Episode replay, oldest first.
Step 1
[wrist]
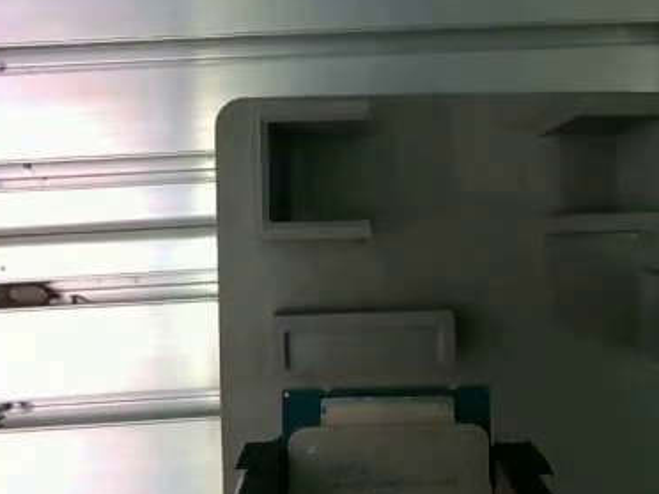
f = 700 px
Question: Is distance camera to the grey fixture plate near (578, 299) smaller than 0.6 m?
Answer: yes

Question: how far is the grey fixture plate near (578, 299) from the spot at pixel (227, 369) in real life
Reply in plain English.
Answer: My estimate is 0.119 m.

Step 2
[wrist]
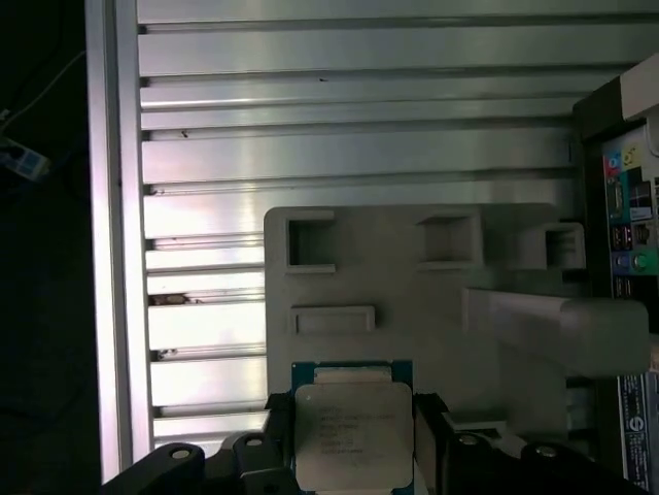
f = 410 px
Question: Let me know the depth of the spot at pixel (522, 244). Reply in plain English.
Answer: Somewhere near 0.279 m.

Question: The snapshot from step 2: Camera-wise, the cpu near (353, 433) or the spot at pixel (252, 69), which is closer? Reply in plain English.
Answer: The cpu near (353, 433) is closer to the camera.

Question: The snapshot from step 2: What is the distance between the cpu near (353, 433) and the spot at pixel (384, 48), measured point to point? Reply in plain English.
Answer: Around 0.273 m.

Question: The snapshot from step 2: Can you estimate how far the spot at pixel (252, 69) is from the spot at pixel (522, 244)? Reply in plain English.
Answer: 0.231 m

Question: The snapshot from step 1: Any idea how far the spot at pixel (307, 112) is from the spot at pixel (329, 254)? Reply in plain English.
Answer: They're about 0.056 m apart.

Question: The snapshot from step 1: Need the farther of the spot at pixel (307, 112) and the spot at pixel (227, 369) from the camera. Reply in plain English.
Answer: I'd go with the spot at pixel (227, 369).

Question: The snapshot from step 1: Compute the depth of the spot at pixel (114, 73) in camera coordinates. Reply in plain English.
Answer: I'd estimate 0.235 m.

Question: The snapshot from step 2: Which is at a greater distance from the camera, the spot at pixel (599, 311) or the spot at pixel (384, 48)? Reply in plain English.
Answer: I think the spot at pixel (384, 48).

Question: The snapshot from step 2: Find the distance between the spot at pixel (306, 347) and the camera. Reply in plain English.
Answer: Somewhere near 0.285 m.

